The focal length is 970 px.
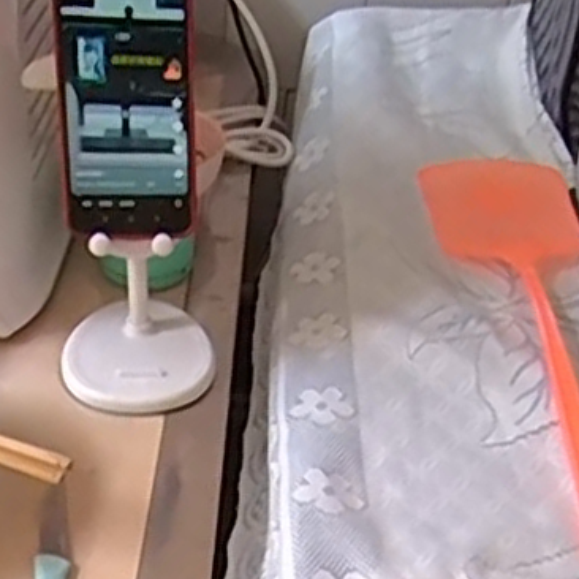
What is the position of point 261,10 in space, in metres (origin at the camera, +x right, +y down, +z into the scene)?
(-0.029, -0.298, 1.071)

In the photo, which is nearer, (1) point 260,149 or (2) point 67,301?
(2) point 67,301

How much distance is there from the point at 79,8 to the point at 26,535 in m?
0.288

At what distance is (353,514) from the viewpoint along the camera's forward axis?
541 millimetres

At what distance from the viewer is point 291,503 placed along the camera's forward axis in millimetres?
545

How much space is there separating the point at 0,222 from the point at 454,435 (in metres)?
0.322

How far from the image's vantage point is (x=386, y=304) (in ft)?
2.339

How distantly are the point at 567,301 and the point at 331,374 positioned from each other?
219 millimetres

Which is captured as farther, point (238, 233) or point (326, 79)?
point (326, 79)

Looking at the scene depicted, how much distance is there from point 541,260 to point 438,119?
222mm

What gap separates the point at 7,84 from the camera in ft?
1.965

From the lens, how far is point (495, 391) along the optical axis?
65.0 cm

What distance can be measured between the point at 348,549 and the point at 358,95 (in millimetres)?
515

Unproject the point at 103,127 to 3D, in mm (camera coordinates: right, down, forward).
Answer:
(-106, -92, 566)

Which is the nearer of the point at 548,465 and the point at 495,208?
the point at 548,465

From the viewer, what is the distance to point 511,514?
0.561 m

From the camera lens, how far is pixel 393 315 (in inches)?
27.74

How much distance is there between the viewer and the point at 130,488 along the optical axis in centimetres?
56.5

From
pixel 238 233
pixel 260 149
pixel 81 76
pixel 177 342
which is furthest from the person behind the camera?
pixel 260 149

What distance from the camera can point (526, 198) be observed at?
834mm

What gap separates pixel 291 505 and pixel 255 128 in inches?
18.08

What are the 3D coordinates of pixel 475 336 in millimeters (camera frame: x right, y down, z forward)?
(131, 33, 682)

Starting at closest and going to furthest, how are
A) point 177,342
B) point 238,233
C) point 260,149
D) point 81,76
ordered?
1. point 81,76
2. point 177,342
3. point 238,233
4. point 260,149
